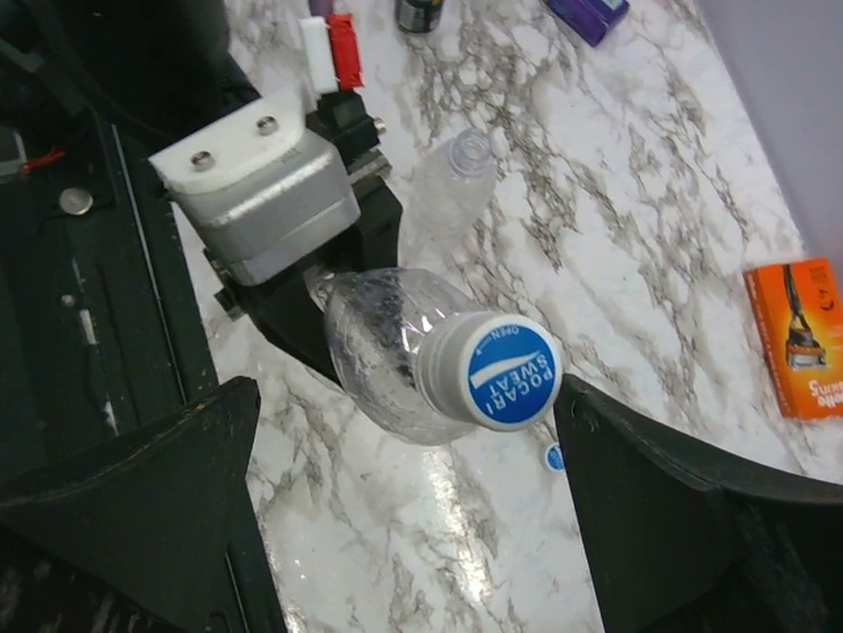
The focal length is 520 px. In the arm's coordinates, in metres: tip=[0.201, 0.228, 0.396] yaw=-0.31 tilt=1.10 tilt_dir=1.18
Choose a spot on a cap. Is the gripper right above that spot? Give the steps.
Cap: at (490, 372)
Going straight down, the gripper lands at: (403, 387)
Gap right in the picture ≈ 0.017 m
Gap up in the picture ≈ 0.001 m
Picture right, in the arm's axes = (cos(yaw), sin(yaw)) = (cos(-0.31), sin(-0.31)) = (0.952, -0.305)
Picture up, in the arm's axes = (-sin(yaw), cos(yaw)) = (0.305, 0.952)
Move = gap right × picture right + gap up × picture up = 0.017 × (0.952, -0.305) + 0.001 × (0.305, 0.952) = (0.016, -0.004) m
Goal = tip + move = (0.201, 0.228) + (0.016, -0.004) = (0.217, 0.224) m
Length of the move = √(0.016² + (-0.004)²) = 0.016 m
Lined up (within 0.02 m)? 0.016 < 0.02, so yes
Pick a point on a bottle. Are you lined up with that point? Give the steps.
Bottle: at (435, 365)
Going straight down, the gripper lands at: (403, 387)
Gap right in the picture ≈ 0.006 m
Gap up in the picture ≈ 0.004 m
Picture right, in the arm's axes = (cos(yaw), sin(yaw)) = (cos(-0.31), sin(-0.31)) = (0.952, -0.305)
Picture up, in the arm's axes = (-sin(yaw), cos(yaw)) = (0.305, 0.952)
Move = gap right × picture right + gap up × picture up = 0.006 × (0.952, -0.305) + 0.004 × (0.305, 0.952) = (0.007, 0.002) m
Goal = tip + move = (0.201, 0.228) + (0.007, 0.002) = (0.208, 0.230) m
Length of the move = √(0.007² + 0.002²) = 0.007 m
Lined up (within 0.02 m)? 0.007 < 0.02, so yes
